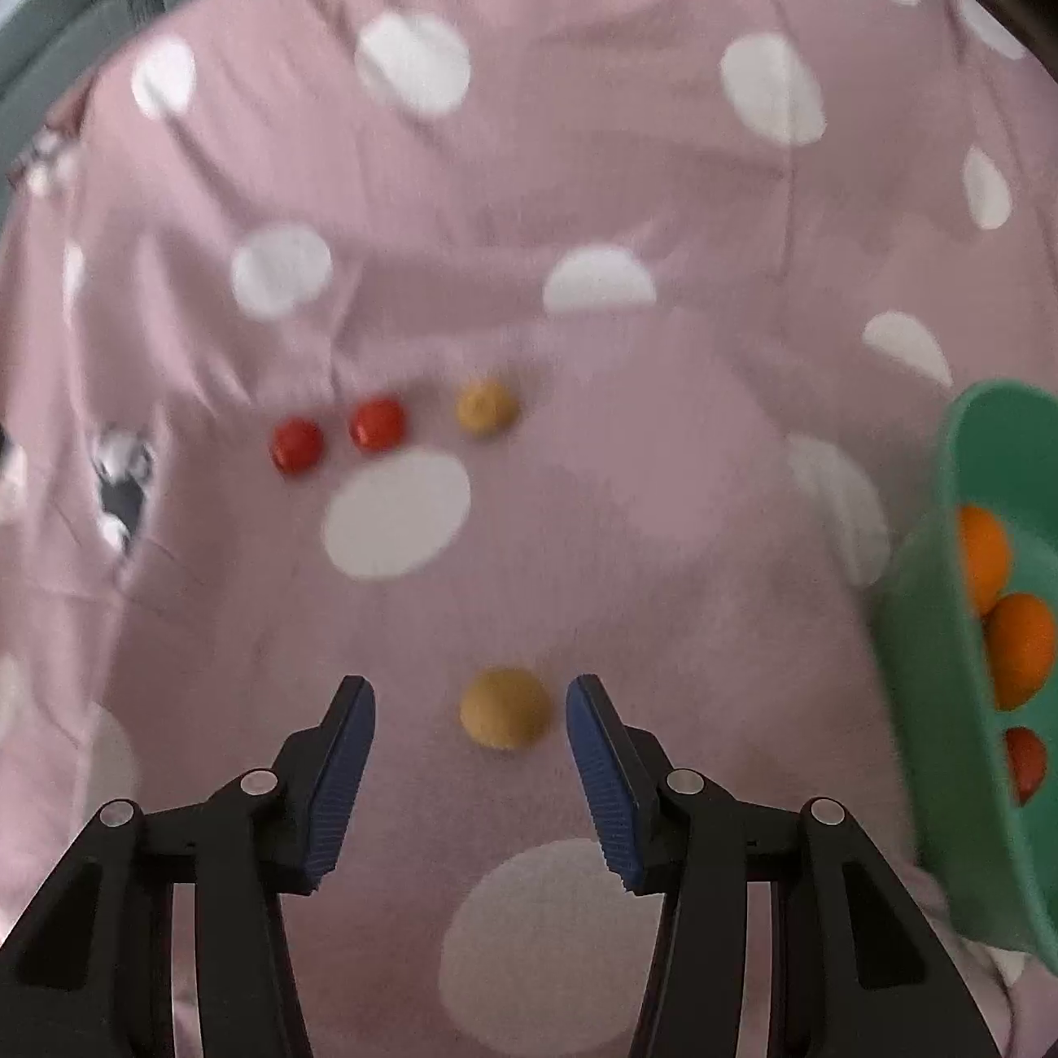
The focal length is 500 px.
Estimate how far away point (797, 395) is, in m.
0.176
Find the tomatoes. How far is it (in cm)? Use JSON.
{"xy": [297, 444], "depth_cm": 23.4}
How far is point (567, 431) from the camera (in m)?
0.214
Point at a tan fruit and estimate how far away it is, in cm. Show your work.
Position in the image: (487, 408)
Edges: (457, 417), (518, 398)
Size in pixels = sqrt((518 - 457)**2 + (417 - 398)**2) = 64 px
Actual size ~ 2.9 cm
Distance = focal length * actual size / size in pixels = 500 * 2.9 / 64 = 22.7 cm
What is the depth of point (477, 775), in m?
0.147
